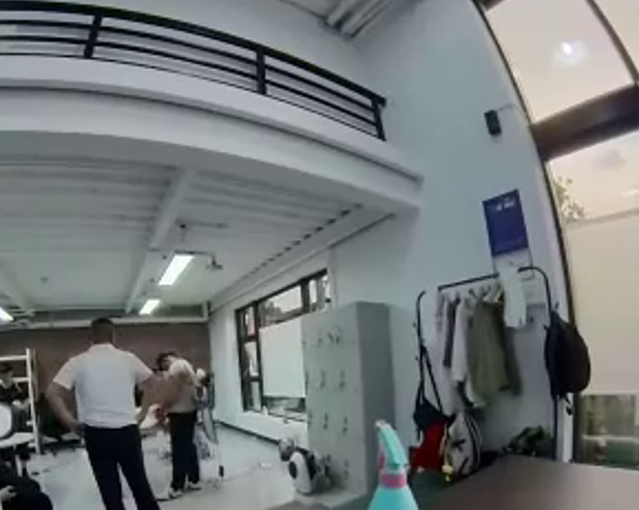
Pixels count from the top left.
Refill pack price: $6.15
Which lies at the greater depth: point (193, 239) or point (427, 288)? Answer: point (193, 239)
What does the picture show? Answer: A high-ceilinged white room with a railed mezzanine, people standing on the left, grey lockers, a rack of hanging clothes and a spray bottle in the foreground.
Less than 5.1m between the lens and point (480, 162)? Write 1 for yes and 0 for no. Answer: 1
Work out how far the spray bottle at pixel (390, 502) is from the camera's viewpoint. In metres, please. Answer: 0.31
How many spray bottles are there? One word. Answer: One
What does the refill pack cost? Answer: It costs $6.15.
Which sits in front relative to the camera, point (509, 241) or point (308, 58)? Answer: point (509, 241)
